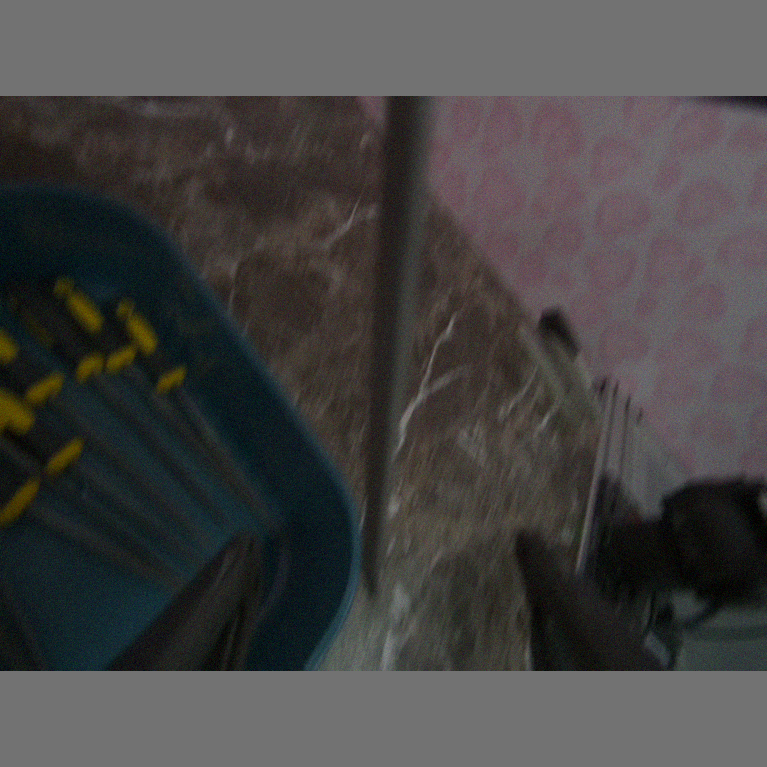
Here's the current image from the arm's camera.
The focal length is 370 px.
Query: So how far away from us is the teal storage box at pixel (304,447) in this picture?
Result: The distance from the camera to the teal storage box at pixel (304,447) is 206 millimetres.
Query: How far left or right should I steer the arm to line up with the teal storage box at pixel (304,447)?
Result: The TCP must translate sideways to align with the teal storage box at pixel (304,447), by 46 millimetres to the left.
